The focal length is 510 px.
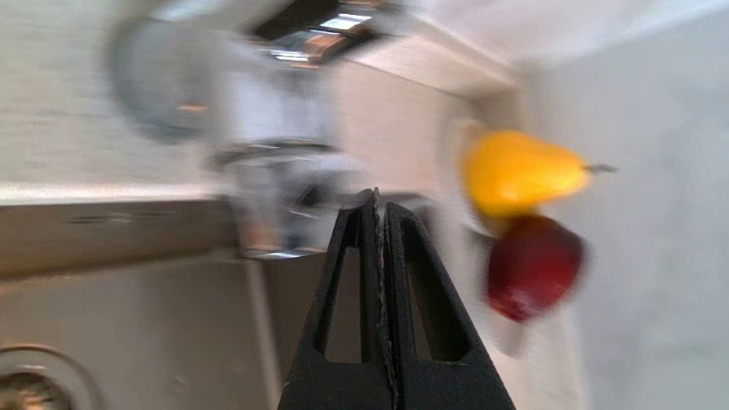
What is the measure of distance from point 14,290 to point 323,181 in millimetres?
299

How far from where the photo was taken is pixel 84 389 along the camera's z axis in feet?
1.165

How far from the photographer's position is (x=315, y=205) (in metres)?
0.167

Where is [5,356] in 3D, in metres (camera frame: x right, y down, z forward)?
(-0.248, 0.104, 0.328)

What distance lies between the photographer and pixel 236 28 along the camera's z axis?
0.572 feet

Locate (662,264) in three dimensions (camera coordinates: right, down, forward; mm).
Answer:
(249, 50, 441)

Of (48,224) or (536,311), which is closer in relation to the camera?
(48,224)

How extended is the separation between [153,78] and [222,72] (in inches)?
1.68

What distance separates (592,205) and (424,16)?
249 millimetres

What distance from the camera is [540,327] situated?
1.576 feet

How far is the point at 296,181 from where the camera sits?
0.164 meters

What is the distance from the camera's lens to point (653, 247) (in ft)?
1.461

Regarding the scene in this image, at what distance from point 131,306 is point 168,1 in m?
0.269

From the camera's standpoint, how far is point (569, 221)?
1.574ft

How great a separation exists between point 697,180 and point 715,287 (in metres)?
0.087

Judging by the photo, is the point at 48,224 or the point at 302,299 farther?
the point at 302,299

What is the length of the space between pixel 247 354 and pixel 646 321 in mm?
356

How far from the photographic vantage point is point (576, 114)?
18.82 inches

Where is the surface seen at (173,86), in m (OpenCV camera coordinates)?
(-0.073, -0.045, 0.191)

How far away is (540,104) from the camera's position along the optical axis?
19.49 inches

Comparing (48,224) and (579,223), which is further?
(579,223)
